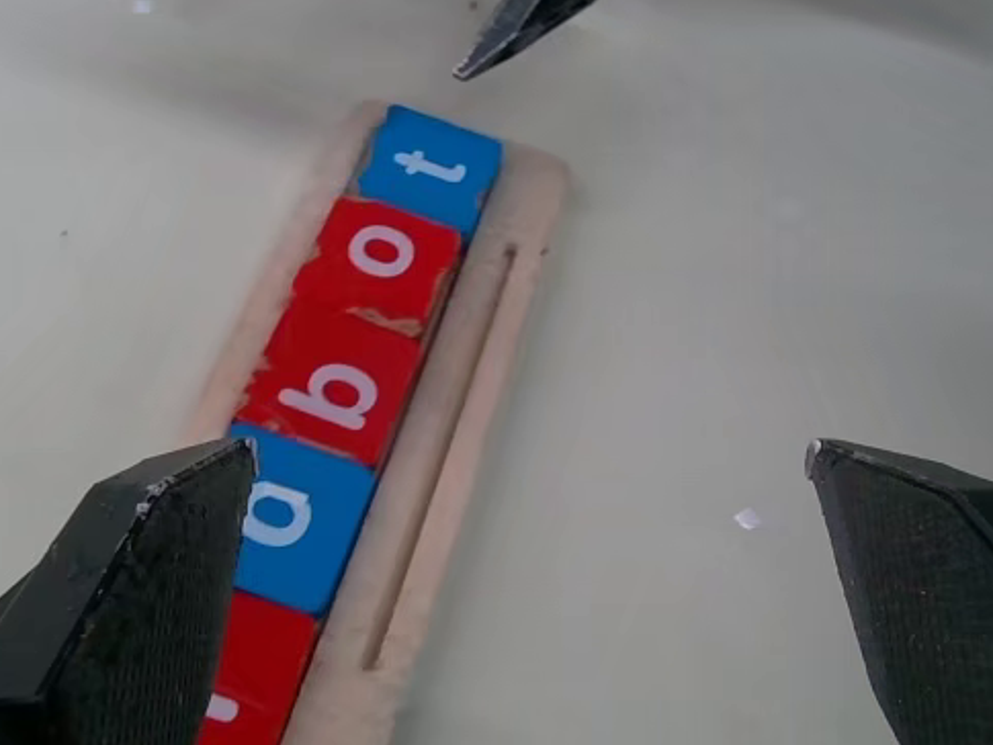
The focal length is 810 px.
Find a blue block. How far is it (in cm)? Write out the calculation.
Pixel: (312, 496)
Opposite edges: (254, 595), (307, 446)
Size in the image = √((307 - 254)² + (595 - 446)²) = 158 px
Real size ≈ 3.0 cm
Depth = focal length × real size / size in the image = 810 × 3.0 / 158 = 15.4 cm
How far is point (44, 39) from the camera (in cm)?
20.0
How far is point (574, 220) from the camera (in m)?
0.202
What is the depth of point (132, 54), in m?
0.203
